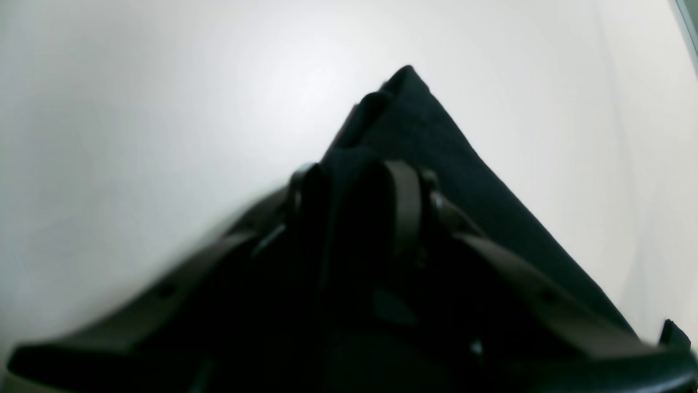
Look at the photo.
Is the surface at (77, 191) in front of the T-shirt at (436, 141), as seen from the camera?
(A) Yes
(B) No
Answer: A
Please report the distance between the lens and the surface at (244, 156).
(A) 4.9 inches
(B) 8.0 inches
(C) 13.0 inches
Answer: A
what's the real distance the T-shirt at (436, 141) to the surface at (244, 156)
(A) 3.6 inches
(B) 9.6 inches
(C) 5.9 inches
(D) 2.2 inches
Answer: A
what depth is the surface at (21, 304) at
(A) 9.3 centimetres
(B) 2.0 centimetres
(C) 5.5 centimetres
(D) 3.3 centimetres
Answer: A
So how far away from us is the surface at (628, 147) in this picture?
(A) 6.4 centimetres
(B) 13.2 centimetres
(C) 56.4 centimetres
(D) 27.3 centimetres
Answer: D
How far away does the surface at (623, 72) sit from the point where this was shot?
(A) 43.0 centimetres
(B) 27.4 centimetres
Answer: B
